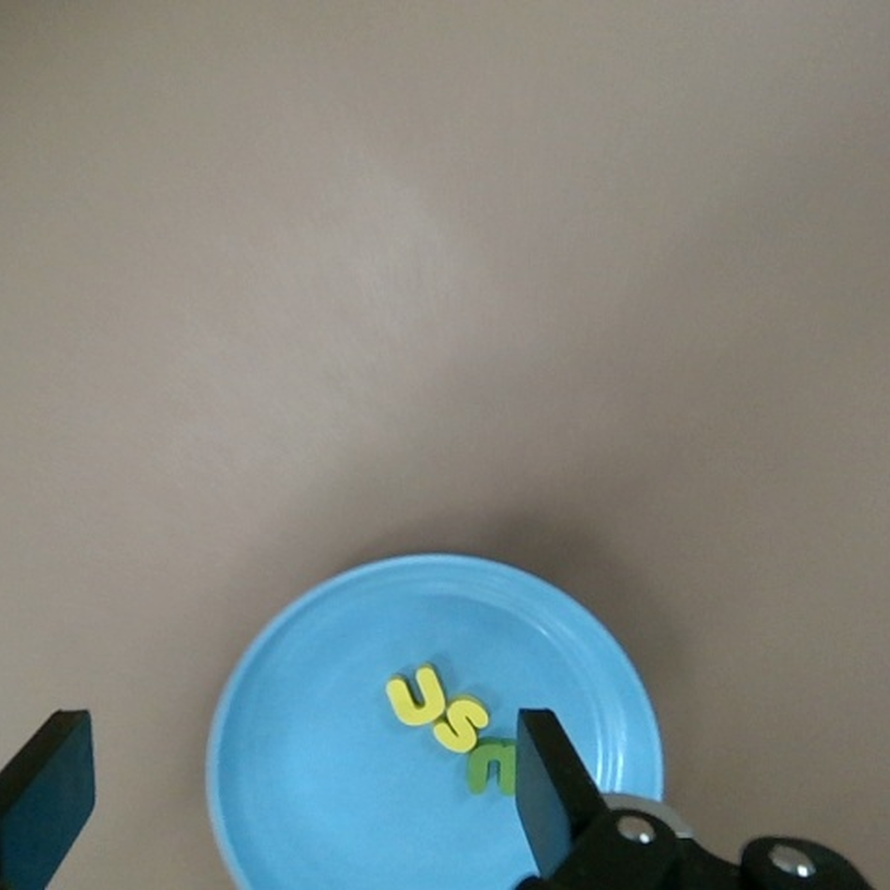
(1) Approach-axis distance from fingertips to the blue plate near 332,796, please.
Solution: 6.4 in
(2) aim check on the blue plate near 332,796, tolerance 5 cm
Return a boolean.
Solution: false
